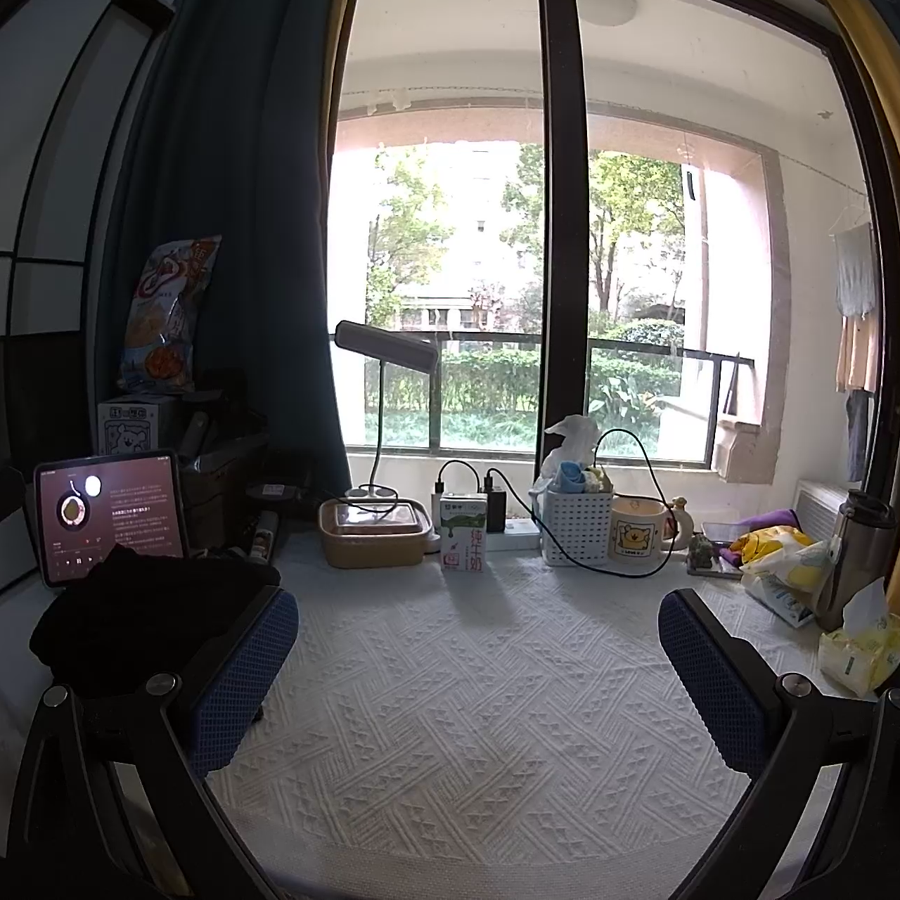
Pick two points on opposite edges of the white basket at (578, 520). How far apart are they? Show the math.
Actual span ≈ 9.2 cm
Edges: (548, 528), (609, 529)
Apparent span = √((609 - 548)² + (529 - 528)²) = 61 px
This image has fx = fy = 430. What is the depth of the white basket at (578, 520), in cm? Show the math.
Distance = focal length × actual span / apparent span = 430 × 9.2 / 61 = 64.9 cm
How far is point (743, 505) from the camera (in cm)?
211.9
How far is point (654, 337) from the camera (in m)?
2.124
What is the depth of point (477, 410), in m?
2.240
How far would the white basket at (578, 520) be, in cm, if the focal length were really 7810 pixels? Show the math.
Distance = focal length × actual span / apparent span = 7810 × 9.2 / 61 = 1177.9 cm
